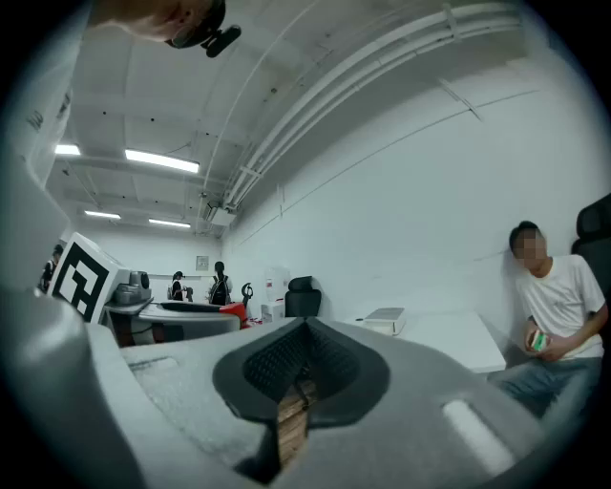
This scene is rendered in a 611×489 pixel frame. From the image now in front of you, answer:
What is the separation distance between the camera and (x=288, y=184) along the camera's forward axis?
211.3 cm

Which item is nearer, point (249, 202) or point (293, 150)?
point (293, 150)

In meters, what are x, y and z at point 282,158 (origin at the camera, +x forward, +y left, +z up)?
(2.420, 0.460, 1.603)

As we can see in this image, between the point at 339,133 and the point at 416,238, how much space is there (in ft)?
4.989

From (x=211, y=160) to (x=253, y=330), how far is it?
102.01 inches

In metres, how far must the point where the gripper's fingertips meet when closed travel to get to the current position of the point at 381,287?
1.130

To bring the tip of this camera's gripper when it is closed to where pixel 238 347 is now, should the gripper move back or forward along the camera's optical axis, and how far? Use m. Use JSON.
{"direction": "back", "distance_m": 0.044}

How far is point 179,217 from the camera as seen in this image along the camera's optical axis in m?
3.701

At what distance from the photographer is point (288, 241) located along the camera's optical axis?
6.351 ft

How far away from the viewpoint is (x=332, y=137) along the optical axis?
1.573 metres

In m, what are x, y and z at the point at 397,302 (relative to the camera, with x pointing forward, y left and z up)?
(0.920, -0.669, -0.427)

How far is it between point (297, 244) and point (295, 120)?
1816 mm

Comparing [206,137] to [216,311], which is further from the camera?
[206,137]

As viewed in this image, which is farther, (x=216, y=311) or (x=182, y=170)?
(x=182, y=170)

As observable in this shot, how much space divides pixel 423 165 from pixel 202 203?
14.681 feet

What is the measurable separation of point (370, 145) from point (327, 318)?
178.2 cm

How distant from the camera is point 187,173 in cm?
246.4

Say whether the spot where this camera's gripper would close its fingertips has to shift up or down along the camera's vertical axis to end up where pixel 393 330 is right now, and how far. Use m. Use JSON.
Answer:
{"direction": "down", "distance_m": 0.413}

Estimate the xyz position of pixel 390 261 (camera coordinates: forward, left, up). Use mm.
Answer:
(1004, -640, -128)

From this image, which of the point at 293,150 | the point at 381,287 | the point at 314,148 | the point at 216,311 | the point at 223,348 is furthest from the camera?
the point at 293,150

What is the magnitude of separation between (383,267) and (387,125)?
1.366m

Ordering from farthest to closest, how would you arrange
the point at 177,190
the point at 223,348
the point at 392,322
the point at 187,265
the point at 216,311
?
1. the point at 187,265
2. the point at 177,190
3. the point at 392,322
4. the point at 216,311
5. the point at 223,348

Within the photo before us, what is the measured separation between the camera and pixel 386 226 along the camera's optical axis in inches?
41.70

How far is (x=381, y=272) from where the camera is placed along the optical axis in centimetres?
104.4

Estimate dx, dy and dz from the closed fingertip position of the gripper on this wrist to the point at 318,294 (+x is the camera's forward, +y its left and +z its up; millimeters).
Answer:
(1259, -119, -440)

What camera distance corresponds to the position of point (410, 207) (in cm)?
92.7

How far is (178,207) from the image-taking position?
11.098 ft
